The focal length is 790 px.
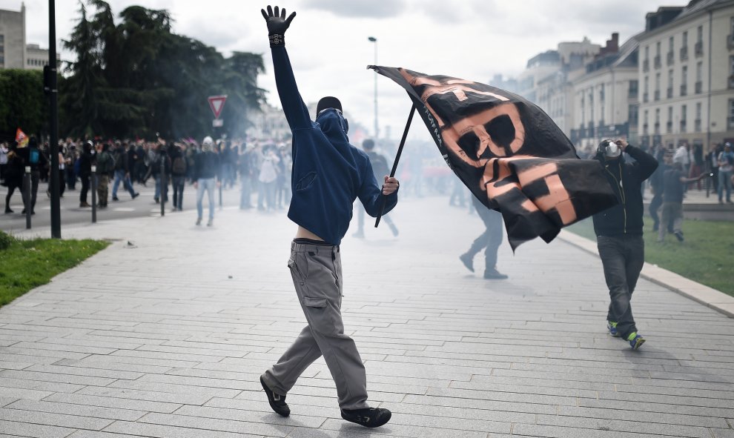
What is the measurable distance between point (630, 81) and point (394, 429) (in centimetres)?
7906

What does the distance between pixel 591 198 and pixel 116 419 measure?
283cm

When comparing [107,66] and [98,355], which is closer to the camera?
[98,355]

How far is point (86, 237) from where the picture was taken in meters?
13.9

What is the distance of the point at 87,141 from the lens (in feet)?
69.5

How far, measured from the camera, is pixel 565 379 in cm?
530

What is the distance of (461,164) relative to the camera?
4.13 meters

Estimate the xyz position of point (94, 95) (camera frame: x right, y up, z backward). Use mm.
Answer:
(-17662, 7978, -51000)

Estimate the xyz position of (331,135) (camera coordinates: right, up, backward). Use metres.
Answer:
(-0.20, 0.47, -4.44)

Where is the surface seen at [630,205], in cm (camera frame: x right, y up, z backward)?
(225, 11, -671)

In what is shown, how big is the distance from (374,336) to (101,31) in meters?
51.3

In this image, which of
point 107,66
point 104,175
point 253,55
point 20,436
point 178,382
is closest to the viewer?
point 20,436

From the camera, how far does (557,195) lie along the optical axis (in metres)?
3.66

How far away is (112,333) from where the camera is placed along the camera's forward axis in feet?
21.7

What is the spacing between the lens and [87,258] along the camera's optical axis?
11062 millimetres

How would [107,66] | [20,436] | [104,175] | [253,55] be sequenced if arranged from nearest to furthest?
[20,436] → [104,175] → [107,66] → [253,55]

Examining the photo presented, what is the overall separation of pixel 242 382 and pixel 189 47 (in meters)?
55.5

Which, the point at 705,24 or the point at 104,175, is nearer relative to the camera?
the point at 104,175

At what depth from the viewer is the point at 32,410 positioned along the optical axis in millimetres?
4543

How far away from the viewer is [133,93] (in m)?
52.7

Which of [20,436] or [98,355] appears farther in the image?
[98,355]

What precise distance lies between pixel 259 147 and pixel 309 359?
2097cm

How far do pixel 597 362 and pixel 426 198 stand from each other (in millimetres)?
25975
